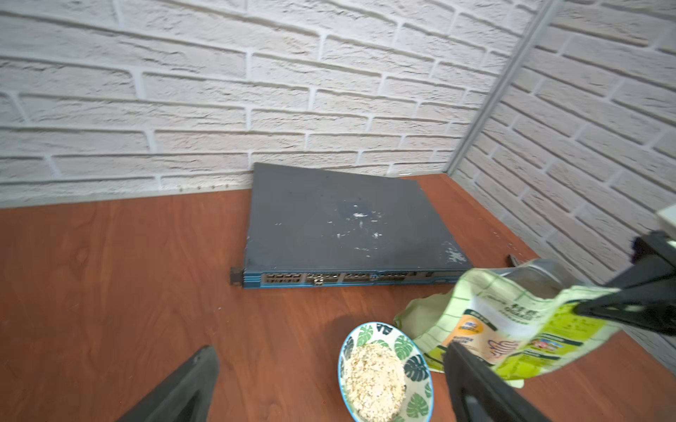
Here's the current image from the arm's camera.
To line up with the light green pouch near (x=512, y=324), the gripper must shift right.
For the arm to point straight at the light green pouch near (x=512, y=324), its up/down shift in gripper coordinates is 11.9 cm down.
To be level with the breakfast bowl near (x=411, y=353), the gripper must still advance 14.7 cm.
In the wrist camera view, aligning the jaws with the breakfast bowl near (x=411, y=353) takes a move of 10.6 cm to the right and 21.2 cm down.
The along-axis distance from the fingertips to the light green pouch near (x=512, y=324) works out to 11.3 cm.
